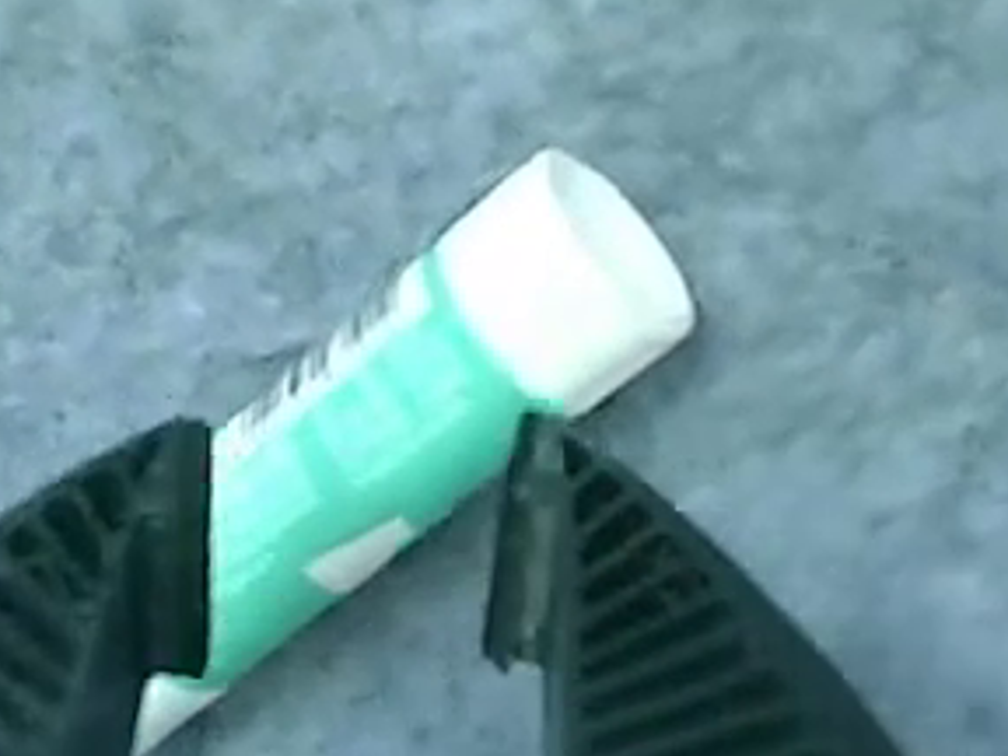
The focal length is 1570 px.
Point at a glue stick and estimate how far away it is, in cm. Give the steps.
Position in the image: (442, 386)
Opposite edges: (299, 364), (425, 527)
Size in the image = √((425 - 299)² + (527 - 364)²) = 206 px
True size ≈ 1.9 cm
Distance from the camera = focal length · true size / size in the image = 1570 · 1.9 / 206 = 14.5 cm
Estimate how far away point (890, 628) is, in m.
0.145
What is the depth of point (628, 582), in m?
0.110
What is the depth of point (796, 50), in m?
0.140
